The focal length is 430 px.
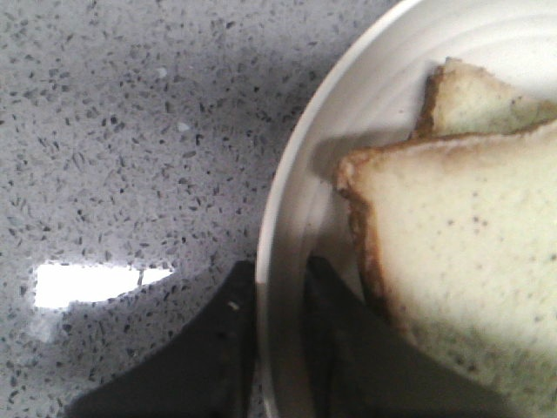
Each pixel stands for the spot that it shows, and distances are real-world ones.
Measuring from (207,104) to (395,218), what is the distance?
0.237 ft

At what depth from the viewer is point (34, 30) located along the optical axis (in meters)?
0.132

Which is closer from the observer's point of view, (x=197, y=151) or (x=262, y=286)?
(x=262, y=286)

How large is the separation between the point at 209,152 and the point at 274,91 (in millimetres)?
29

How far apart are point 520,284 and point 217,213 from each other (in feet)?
0.277

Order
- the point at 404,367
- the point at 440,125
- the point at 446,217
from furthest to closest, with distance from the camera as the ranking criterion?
1. the point at 440,125
2. the point at 446,217
3. the point at 404,367

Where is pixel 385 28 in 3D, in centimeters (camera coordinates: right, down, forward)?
(2.8, -4.3, 11.4)

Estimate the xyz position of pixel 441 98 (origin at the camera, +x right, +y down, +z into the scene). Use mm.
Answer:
(46, -26, 122)

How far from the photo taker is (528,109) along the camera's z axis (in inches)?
4.89

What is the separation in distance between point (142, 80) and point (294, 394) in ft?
0.336

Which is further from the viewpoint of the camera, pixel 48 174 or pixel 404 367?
pixel 48 174

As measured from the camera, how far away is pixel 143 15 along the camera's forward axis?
5.34 inches

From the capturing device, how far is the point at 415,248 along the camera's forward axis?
9.4 cm

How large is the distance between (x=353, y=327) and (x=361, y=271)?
2.2cm

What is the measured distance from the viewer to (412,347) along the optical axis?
76mm

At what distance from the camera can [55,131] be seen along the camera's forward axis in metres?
0.132

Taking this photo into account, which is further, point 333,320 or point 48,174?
point 48,174

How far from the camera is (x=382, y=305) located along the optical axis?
0.317 feet

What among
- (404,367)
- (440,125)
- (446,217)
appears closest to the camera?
(404,367)

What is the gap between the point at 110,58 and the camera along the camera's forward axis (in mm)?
134

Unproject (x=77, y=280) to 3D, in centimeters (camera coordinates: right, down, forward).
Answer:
(-6.1, 2.8, 13.0)

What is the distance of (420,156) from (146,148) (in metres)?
0.083

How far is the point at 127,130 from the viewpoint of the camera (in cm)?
13.4
